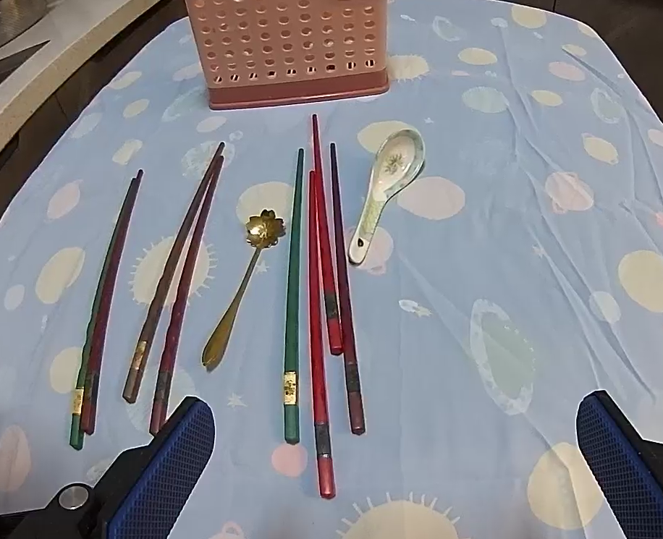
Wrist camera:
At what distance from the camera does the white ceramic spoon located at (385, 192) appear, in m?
0.326m
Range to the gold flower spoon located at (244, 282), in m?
0.292m
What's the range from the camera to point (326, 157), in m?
0.362m
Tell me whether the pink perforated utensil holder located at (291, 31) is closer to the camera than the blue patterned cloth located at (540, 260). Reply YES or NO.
NO
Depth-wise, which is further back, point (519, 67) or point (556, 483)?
Point (519, 67)
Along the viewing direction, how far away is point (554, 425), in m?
0.208m
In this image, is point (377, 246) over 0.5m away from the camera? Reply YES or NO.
NO
